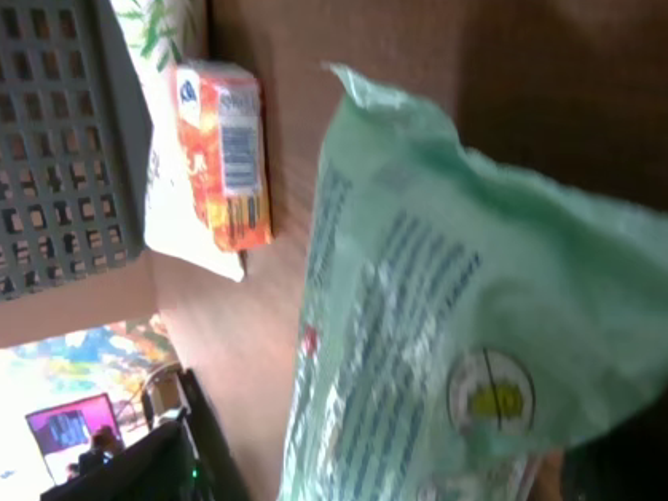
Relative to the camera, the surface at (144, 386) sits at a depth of 108.3 inches.
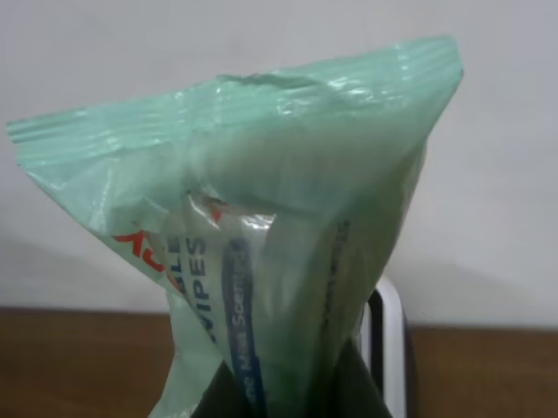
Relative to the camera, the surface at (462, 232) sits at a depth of 8.4 inches.
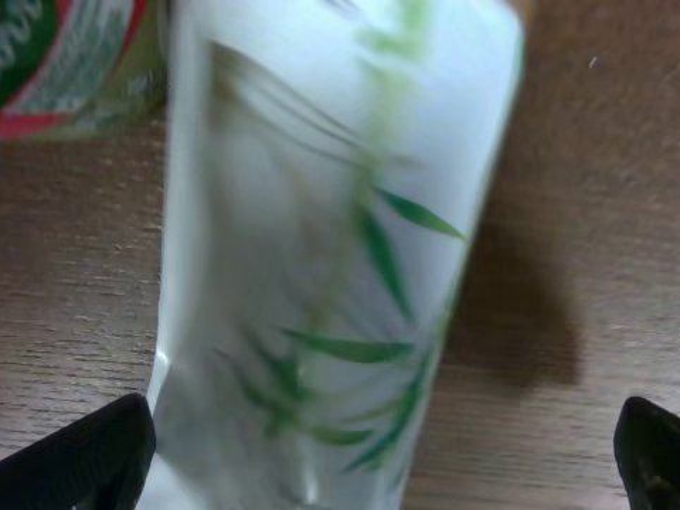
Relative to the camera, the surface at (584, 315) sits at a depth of 4.0 inches.
